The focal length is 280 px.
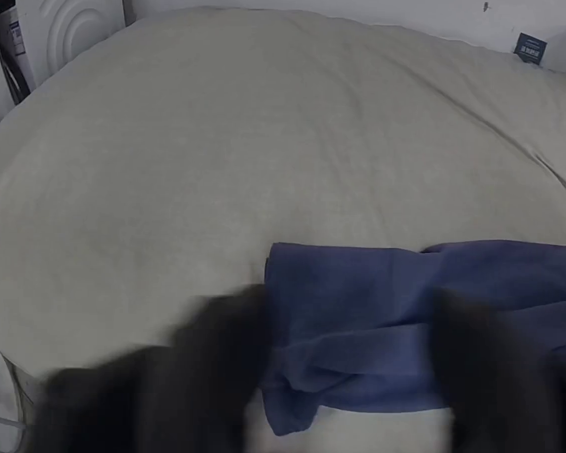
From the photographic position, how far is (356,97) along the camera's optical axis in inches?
17.57

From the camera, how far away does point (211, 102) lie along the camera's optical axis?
0.440m

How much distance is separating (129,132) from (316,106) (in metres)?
0.310

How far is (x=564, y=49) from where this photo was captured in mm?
671

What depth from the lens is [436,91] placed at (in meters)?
0.474

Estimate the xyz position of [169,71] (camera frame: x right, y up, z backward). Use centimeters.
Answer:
(-25.9, 30.7, -51.9)

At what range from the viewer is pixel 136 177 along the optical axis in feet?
1.133

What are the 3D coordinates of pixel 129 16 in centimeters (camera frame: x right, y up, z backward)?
(-82.1, 92.4, -100.5)

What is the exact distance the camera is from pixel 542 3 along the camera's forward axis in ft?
1.849

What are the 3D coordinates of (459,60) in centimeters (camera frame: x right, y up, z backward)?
(51.1, 48.6, -61.8)

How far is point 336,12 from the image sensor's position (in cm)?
88.5

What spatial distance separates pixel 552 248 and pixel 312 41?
2.309 feet

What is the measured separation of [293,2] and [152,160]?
96.6cm

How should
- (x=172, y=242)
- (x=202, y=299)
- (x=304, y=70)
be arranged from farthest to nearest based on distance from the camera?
(x=304, y=70) → (x=172, y=242) → (x=202, y=299)

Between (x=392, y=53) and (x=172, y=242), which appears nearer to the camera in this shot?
(x=172, y=242)

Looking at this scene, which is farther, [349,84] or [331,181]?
[349,84]

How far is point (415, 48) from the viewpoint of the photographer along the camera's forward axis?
63.9 centimetres

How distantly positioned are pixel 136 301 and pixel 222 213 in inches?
5.19

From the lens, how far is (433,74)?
52.6 cm

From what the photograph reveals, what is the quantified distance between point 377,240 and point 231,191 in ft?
0.572

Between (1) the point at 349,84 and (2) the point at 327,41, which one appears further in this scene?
(2) the point at 327,41

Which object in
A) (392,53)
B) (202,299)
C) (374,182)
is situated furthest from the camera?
(392,53)

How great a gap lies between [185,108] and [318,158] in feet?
0.819
